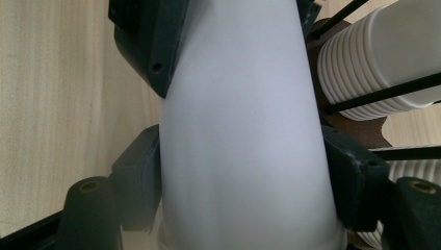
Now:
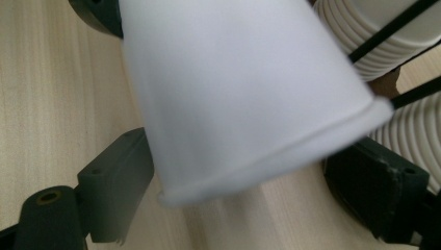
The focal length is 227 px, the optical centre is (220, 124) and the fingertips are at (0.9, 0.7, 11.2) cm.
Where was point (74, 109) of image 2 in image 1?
[79, 94]
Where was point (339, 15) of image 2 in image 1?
[357, 60]
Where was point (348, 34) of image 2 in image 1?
[360, 81]
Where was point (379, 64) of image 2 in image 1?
[376, 111]
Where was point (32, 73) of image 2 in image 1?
[38, 43]
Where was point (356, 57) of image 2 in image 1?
[360, 103]
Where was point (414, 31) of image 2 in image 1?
[416, 96]
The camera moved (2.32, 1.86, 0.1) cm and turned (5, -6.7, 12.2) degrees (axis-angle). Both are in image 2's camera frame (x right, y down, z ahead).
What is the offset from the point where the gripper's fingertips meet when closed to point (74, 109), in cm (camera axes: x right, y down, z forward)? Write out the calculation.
Same point in image 1: (79, 94)
Lens distortion: small
Corrected for the turn = (79, 94) rotated by (-5, 6.7, -12.2) degrees = (113, 141)
Disparity in x = 113 − 74 = 39 px
Pixels from centre = 113 − 220 = -107 px
Depth = (focal length × move right − pixels from centre × move ahead) / disparity = (227 × 2.32 − (-107) × 0.1) / 39 = (526.64 − (-10.7)) / 39 = 537.34 / 39 = 13.8 cm
Right of the camera = (x − centre x) × depth / focal length = (74 − 220) × 13.8 / 227 = -8.9 cm
Down from the camera = (y − centre y) × depth / focal length = (109 − 124) × 13.8 / 227 = -0.9 cm
From the fingertips = (right, down, depth) − fingertips = (-8.9, -0.9, 13.8) − (0.9, 0.7, 11.2) = (-9.8, -1.6, 2.6) cm
Would the fingertips close on that exact spot? no
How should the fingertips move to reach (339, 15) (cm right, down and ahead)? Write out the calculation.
Same point in image 1: (357, 60)
Lens distortion: small
Corrected for the turn = (357, 60) rotated by (-5, 6.7, -12.2) degrees = (375, 45)
Disparity in x = 375 − 339 = 36 px
Pixels from centre = 375 − 220 = 155 px
Depth = (focal length × move right − pixels from centre × move ahead) / disparity = (227 × 2.32 − 155 × 0.1) / 36 = (526.64 − 15.5) / 36 = 511.14 / 36 = 14.2 cm
Right of the camera ≈ 7.6 cm
Down from the camera ≈ -6.9 cm
From the fingertips = (right, down, depth) − fingertips = (7.6, -6.9, 14.2) − (0.9, 0.7, 11.2) = (6.7, -7.6, 3.0) cm
Would the fingertips close on that exact spot? no
